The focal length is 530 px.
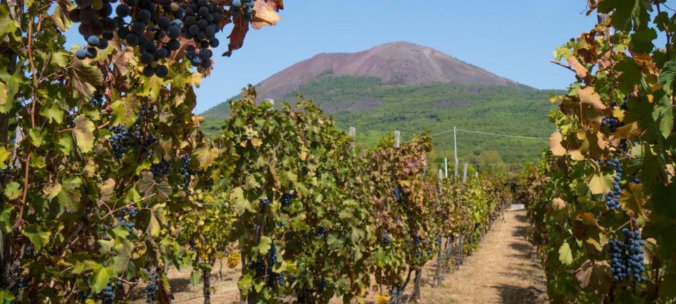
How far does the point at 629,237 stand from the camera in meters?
3.41

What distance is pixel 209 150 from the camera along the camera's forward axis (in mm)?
3527

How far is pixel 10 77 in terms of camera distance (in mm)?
2102

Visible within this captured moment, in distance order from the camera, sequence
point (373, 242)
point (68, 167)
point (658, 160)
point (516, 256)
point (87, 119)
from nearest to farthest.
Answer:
1. point (658, 160)
2. point (87, 119)
3. point (68, 167)
4. point (373, 242)
5. point (516, 256)

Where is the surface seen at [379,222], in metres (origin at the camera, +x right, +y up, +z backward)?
(0.67, -1.12, -8.41)

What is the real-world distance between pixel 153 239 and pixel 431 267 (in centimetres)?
1459

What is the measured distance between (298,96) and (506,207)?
125ft

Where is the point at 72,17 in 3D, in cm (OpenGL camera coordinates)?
(-63, 32, -124)

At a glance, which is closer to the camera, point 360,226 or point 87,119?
point 87,119

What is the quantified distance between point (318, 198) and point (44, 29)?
4.44 metres

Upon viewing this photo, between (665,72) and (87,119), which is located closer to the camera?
(665,72)

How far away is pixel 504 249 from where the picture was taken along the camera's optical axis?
20484 mm

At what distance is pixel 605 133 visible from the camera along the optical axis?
3.33 meters

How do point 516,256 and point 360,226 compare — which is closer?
point 360,226

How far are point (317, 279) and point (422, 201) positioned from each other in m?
3.93

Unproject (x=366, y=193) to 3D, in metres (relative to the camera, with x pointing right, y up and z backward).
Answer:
(0.44, -0.64, -8.02)

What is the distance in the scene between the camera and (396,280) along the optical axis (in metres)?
8.84

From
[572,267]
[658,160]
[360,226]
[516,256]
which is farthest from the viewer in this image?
[516,256]

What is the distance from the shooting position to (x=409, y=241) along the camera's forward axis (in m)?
9.80

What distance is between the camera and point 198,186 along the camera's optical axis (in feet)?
12.0

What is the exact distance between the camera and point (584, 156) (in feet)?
10.1

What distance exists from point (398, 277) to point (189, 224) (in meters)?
4.42

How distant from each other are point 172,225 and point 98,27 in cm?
755
